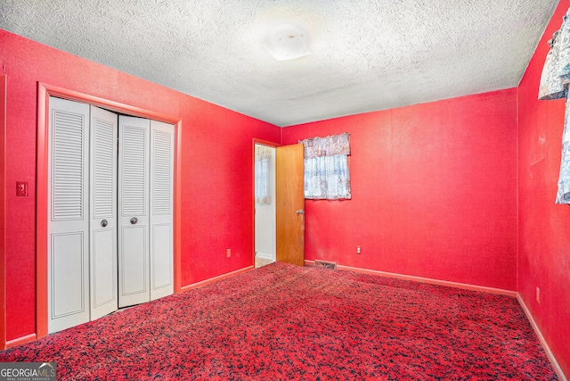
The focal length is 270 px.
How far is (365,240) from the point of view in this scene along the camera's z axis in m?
4.14

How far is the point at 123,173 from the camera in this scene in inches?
114

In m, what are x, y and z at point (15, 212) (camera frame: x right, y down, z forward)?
(-2.06, 0.17, 2.08)

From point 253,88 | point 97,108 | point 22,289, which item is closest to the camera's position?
point 22,289

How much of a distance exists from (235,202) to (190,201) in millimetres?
799

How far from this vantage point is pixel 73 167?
2.45 meters

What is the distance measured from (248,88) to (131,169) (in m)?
1.60

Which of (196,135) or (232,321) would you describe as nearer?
(232,321)

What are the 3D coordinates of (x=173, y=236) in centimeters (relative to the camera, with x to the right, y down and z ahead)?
(-135, 56, 328)

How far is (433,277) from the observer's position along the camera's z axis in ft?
11.9

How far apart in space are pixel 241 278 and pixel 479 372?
261cm

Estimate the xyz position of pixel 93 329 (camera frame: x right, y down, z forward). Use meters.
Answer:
(-1.54, 1.12, 2.19)

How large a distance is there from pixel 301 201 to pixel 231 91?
211 cm

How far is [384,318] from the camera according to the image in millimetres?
2428

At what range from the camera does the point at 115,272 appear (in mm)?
2807

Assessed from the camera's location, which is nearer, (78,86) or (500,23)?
(500,23)

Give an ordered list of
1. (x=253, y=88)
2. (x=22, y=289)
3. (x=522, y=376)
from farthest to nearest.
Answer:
(x=253, y=88)
(x=22, y=289)
(x=522, y=376)

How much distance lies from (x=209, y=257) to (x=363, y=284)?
2.02 meters

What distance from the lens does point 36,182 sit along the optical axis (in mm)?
2182

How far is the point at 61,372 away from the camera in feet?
5.41

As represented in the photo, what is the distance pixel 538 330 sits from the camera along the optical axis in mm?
2189

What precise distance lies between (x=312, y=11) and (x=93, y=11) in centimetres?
147

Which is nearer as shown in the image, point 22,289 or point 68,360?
point 68,360
